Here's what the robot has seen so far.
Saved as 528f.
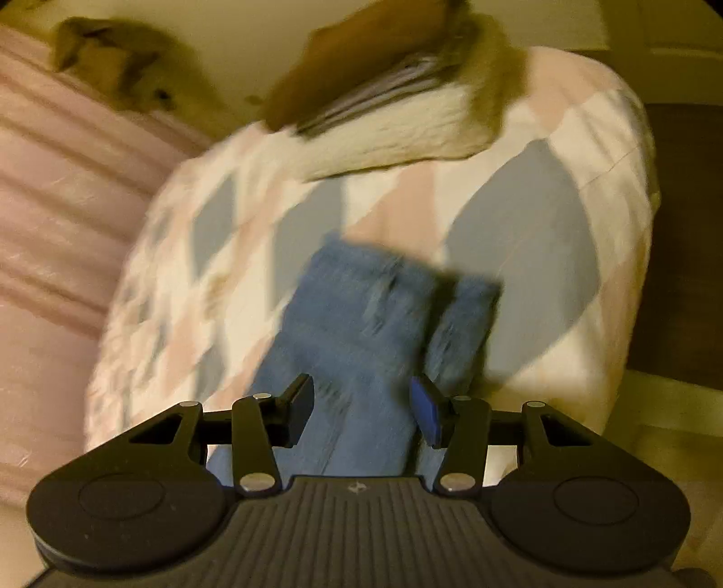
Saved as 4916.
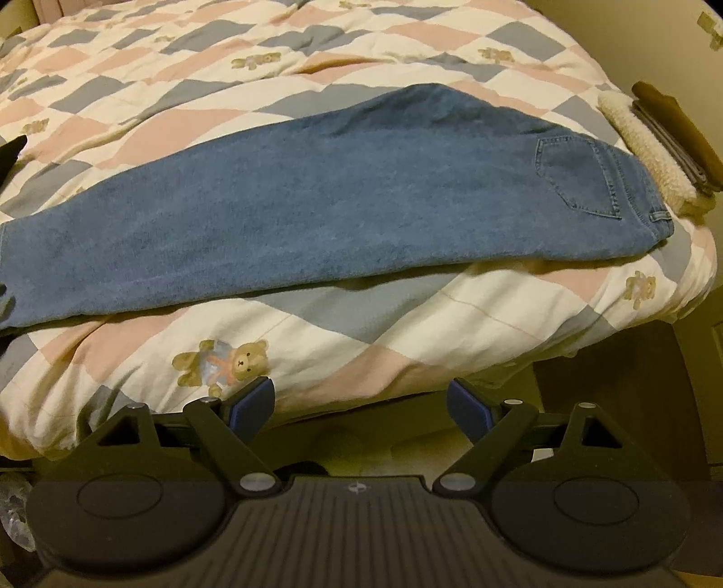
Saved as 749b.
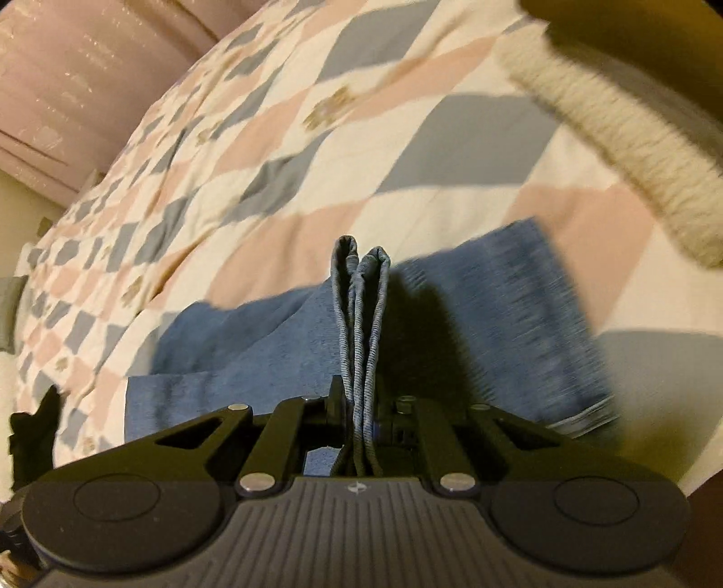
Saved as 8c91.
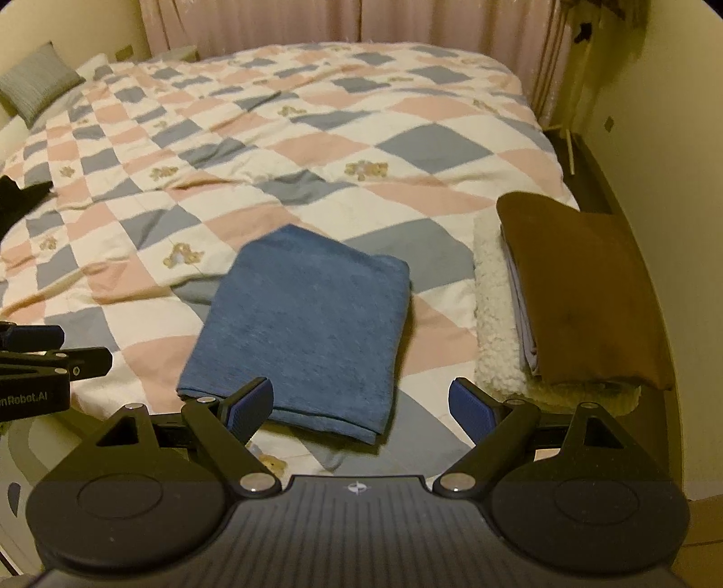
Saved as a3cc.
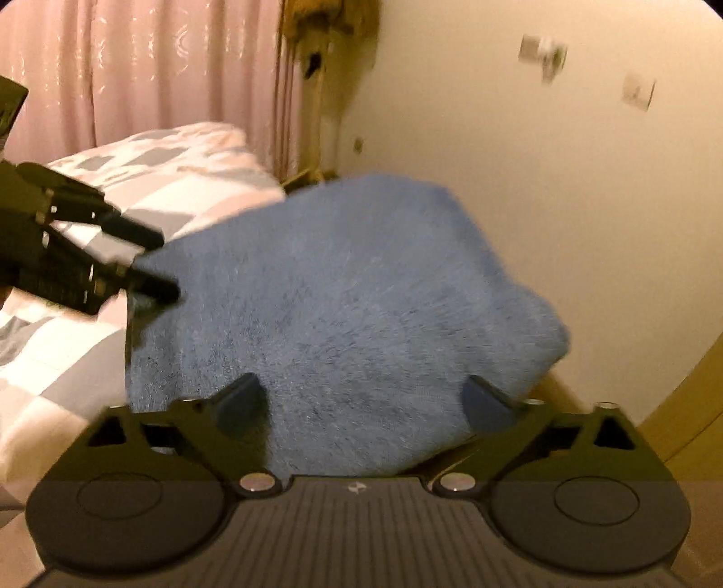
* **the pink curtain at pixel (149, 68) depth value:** 111.6 centimetres
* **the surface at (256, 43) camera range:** 132.4 centimetres
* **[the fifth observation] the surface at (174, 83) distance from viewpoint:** 124.0 centimetres
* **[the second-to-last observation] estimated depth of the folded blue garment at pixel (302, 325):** 37.2 centimetres
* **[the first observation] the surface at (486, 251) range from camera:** 25.2 centimetres
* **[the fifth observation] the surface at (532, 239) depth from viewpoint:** 103.4 centimetres
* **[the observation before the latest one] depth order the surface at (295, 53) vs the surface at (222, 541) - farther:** The surface at (295, 53)
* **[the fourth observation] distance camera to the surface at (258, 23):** 140.2 centimetres
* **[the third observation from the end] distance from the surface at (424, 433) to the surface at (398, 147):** 29.2 centimetres
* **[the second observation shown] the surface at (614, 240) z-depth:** 30.6 centimetres
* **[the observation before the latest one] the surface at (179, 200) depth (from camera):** 57.5 centimetres
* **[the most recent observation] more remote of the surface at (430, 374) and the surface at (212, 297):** The surface at (212, 297)
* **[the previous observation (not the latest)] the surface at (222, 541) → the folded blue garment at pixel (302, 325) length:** 33.6 centimetres
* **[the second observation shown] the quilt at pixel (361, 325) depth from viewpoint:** 26.2 centimetres
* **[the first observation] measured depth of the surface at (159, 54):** 121.4 centimetres
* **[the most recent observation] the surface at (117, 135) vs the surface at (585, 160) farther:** The surface at (117, 135)
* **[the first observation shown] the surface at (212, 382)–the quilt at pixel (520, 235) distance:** 43.6 centimetres
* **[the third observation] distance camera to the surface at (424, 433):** 7.6 centimetres
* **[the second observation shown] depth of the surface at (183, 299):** 25.1 centimetres
